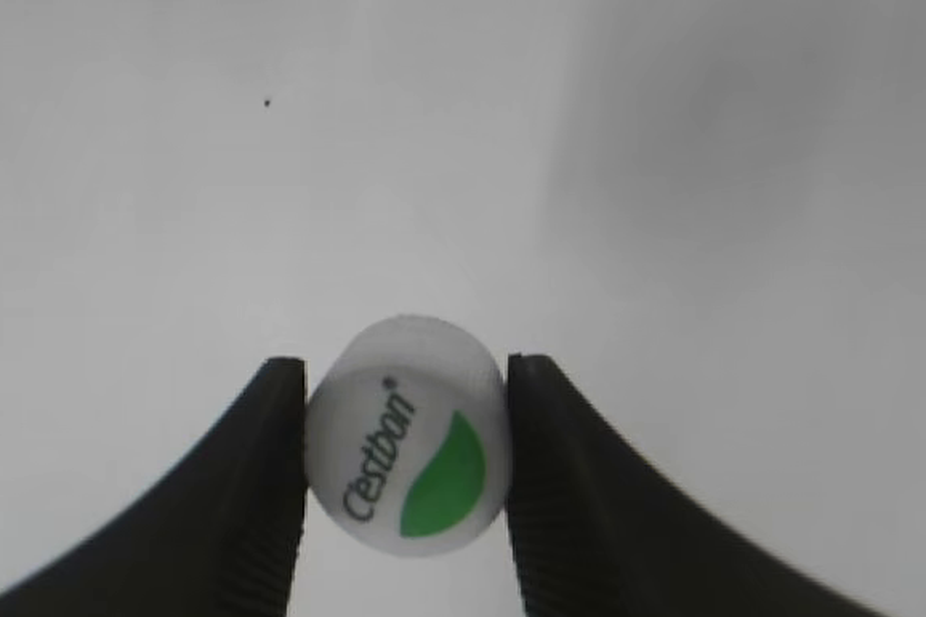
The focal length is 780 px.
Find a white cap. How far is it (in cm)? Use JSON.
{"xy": [407, 457], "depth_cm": 10.9}
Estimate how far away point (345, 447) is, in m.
0.111
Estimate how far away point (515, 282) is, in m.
0.179
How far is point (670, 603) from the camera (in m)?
0.062
